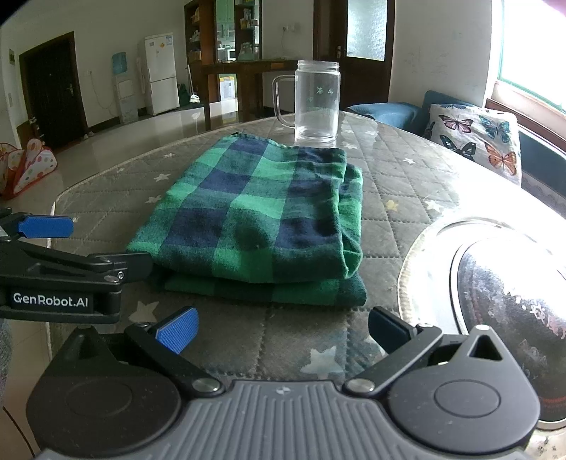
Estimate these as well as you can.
The surface at <263, 85> has a depth from the camera of 282.2 cm.
For the shiny round turntable @ <495, 283> versus the surface at <394, 215>, closer to the camera is the shiny round turntable @ <495, 283>.
From the shiny round turntable @ <495, 283> to the surface at <263, 85> it is 335.3 cm.
The estimated depth of the surface at <399, 248> from the camera is 23.3 cm.
The photo places the surface at <71, 137> at a depth of 317.6 cm.
The distance from the surface at <480, 157> to the surface at <71, 137> is 537.0 cm.
Looking through the camera, the surface at <348, 71> is about 217.7 cm away.
